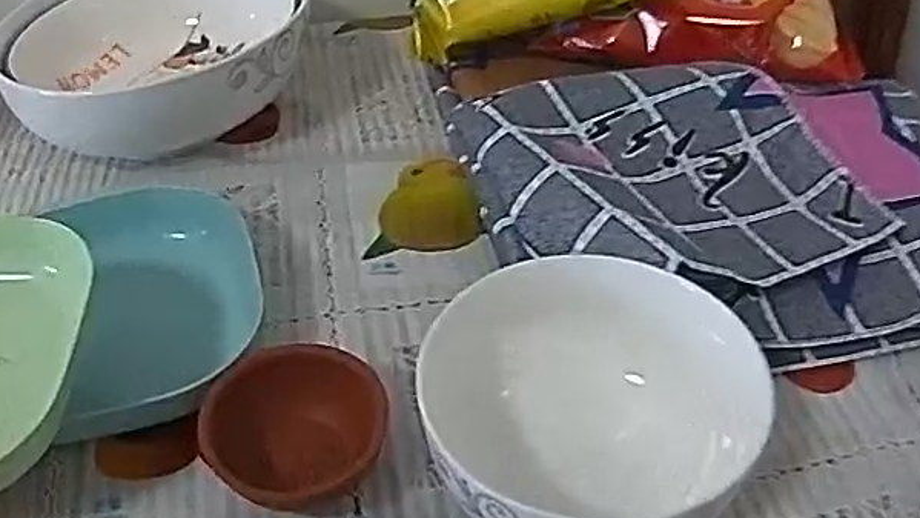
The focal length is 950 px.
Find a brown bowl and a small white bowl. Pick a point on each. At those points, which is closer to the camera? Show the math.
Brown bowl: at (286, 421), depth: about 36.8 cm
Small white bowl: at (132, 60), depth: about 58.5 cm
Comparison: 36.8 < 58.5
Answer: brown bowl
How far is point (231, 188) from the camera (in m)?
0.48
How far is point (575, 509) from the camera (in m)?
0.34
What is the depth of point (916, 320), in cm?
39.0
